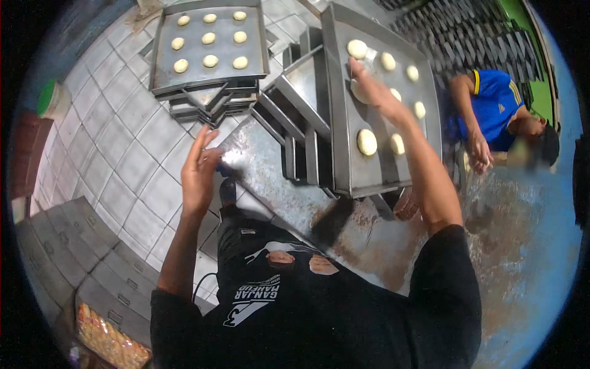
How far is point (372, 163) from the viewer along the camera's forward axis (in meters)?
0.42

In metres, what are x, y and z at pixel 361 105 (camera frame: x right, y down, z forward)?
(0.144, -0.181, 0.409)

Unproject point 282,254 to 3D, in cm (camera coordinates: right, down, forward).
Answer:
(-3.7, 14.7, 36.1)

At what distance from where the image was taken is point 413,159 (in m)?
0.32

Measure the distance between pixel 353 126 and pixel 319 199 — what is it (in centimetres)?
39.2

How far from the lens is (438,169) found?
0.28m

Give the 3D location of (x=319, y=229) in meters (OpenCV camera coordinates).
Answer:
(0.076, 0.194, 0.751)

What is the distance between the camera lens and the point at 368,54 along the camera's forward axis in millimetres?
402

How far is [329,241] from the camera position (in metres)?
0.78

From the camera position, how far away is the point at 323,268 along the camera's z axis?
319 mm

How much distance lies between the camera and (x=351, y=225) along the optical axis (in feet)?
2.70

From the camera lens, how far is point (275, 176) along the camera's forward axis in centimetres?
64.6

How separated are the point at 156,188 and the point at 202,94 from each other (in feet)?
2.73

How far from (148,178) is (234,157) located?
38.24 inches

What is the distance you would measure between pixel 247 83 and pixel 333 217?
737 millimetres

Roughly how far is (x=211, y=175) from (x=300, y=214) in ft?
1.46

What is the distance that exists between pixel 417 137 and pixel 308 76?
0.28 m

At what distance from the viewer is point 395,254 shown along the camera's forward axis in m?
1.01

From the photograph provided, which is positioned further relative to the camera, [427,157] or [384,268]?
[384,268]
